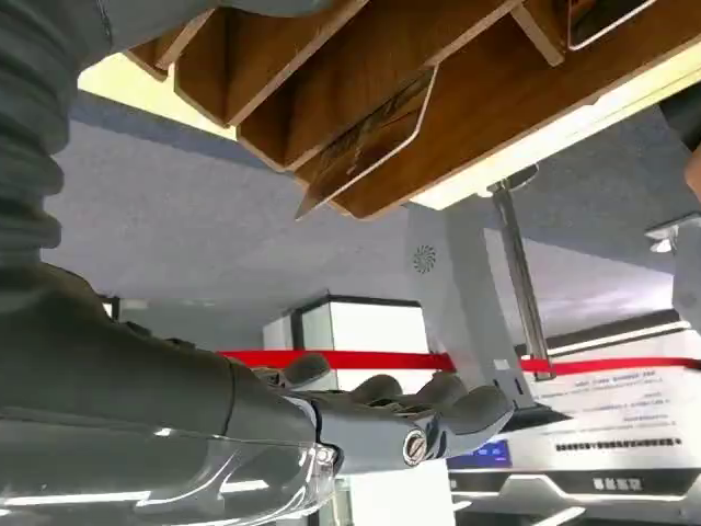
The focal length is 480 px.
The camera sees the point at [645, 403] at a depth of 6.45 meters.
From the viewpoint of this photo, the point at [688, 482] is 5.93 meters away.
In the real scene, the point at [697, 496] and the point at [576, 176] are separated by 6.14 meters, point to point.
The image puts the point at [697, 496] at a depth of 5.83 meters.
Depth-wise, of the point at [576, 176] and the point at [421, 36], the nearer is the point at [421, 36].
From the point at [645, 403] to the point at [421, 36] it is 7.86 meters.
